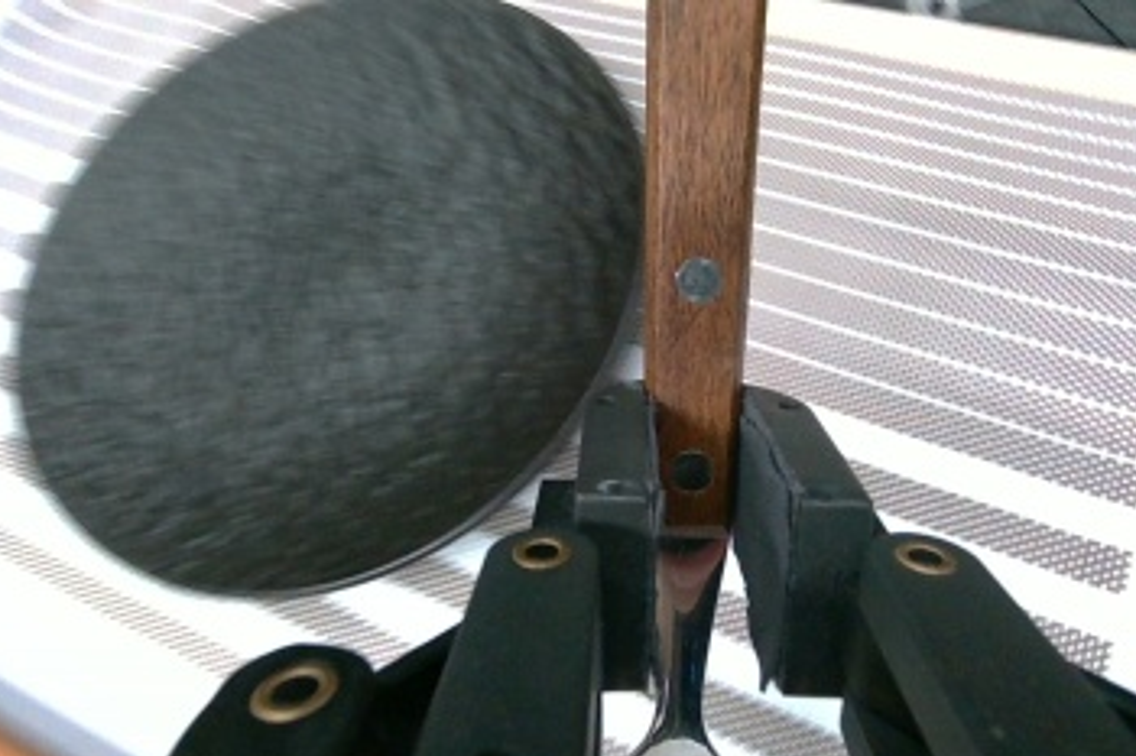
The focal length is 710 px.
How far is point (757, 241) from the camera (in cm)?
21.8
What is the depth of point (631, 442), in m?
0.084
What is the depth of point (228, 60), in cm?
25.4
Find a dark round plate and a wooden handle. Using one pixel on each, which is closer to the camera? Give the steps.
Dark round plate: at (339, 257), depth ~ 23.3 cm
Wooden handle: at (715, 228), depth ~ 8.3 cm
Depths: 8.3 < 23.3
Closer: wooden handle
